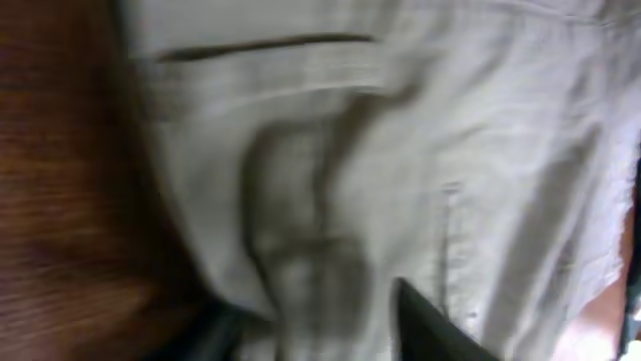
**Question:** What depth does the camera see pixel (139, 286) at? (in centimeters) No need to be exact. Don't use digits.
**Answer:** Eight centimetres.

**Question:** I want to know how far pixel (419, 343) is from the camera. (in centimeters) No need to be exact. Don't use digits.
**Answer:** Seven centimetres.

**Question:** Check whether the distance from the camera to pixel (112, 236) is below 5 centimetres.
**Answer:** No.

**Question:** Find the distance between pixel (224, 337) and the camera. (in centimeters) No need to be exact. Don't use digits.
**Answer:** Seven centimetres.

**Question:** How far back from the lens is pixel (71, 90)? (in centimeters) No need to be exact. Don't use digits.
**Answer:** Seven centimetres.

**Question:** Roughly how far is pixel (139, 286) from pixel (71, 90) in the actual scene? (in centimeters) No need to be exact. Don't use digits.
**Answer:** Five centimetres.

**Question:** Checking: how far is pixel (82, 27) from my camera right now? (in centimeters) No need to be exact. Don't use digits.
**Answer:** Seven centimetres.

